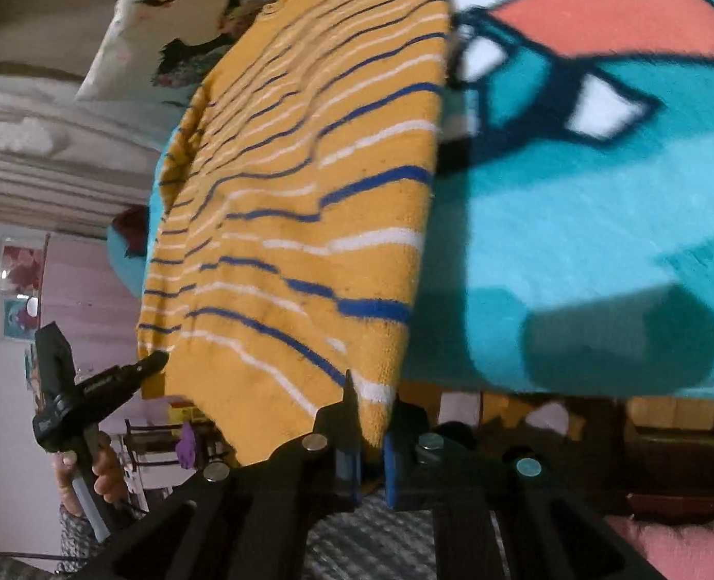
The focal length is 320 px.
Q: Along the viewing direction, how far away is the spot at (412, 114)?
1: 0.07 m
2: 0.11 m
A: 2
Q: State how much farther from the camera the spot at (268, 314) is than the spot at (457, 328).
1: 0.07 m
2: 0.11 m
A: 1
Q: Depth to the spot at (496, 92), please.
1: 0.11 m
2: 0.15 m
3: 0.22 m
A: 1
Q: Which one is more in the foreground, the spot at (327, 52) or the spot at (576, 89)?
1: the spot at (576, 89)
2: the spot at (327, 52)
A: 1
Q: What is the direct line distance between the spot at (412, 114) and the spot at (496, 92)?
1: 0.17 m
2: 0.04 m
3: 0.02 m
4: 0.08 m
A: 2
